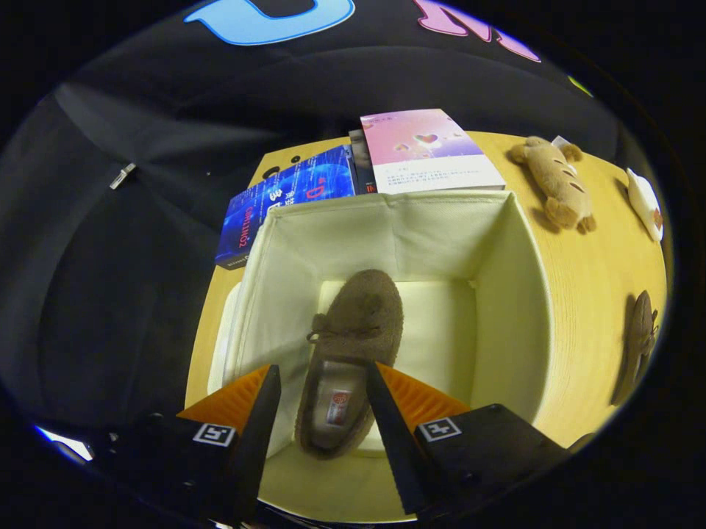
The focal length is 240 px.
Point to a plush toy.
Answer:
(555, 181)

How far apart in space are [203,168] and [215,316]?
2.007 ft

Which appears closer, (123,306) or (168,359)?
(123,306)

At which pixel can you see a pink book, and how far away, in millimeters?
(427, 150), 287 millimeters

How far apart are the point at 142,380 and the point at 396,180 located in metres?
0.932

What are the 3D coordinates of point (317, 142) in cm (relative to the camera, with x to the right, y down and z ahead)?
(-8.4, -37.6, 56.2)

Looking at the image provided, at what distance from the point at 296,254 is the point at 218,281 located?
29.5 cm

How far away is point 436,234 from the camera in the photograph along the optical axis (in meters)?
0.205

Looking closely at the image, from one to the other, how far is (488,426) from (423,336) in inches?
8.45

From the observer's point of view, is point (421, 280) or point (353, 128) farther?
point (353, 128)

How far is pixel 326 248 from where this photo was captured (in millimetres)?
250

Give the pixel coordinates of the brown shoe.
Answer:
(350, 353)

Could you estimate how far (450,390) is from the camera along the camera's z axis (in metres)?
0.227

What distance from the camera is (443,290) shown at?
282 millimetres

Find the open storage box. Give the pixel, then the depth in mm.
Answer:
(511,293), 160 mm

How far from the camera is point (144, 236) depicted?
0.562 meters

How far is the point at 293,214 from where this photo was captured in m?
0.203

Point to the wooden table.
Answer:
[589,293]

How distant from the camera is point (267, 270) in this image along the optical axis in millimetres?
194

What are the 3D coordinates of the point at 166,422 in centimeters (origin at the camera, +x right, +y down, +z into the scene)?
(-6.7, 6.8, 4.9)

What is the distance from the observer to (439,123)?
320 millimetres

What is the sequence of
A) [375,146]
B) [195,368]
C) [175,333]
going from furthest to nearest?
[175,333], [195,368], [375,146]

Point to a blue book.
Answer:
(280, 203)
